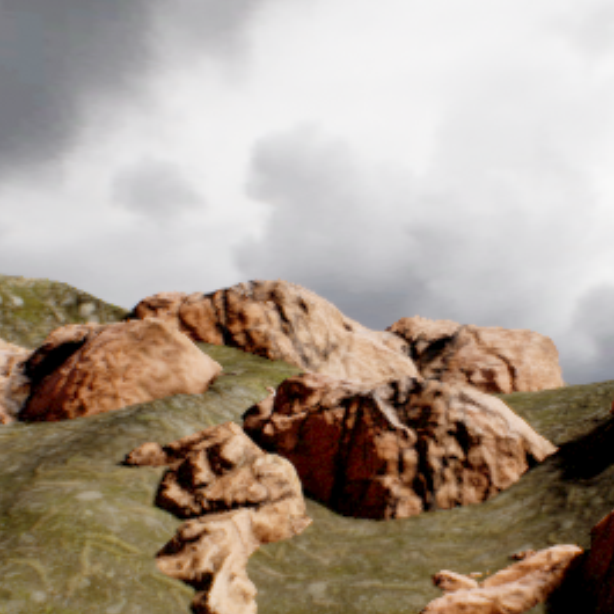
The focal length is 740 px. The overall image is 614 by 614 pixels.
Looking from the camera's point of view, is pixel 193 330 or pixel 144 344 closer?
pixel 144 344

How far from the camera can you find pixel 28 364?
1696 inches

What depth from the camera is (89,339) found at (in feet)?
141

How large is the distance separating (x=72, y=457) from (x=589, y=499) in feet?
60.8

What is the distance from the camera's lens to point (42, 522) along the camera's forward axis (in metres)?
23.1

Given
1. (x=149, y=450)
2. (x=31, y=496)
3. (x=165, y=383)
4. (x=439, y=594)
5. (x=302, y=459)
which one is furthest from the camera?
(x=165, y=383)

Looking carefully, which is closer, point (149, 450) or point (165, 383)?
point (149, 450)

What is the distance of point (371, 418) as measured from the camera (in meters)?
30.3

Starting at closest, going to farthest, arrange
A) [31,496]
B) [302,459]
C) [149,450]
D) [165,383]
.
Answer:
[31,496] → [149,450] → [302,459] → [165,383]

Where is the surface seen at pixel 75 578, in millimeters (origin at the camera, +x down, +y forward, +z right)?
(7422, 20384, -6079)

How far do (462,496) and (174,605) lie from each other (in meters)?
12.7

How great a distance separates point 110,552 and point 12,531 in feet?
10.6

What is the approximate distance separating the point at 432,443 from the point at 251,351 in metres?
31.5

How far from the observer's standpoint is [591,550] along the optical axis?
17677 millimetres

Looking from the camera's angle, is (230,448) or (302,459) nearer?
(230,448)

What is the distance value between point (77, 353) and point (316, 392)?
14.7 m

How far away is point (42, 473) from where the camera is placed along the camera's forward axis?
26807 mm

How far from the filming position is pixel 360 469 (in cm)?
2903

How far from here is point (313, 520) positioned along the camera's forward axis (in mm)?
27110

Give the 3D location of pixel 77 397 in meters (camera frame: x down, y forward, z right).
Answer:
(4.56, 36.55, -10.53)

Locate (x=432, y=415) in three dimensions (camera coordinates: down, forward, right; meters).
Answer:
(4.65, 29.83, 5.26)

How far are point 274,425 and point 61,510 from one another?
11.2 metres

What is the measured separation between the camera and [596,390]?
42124 mm
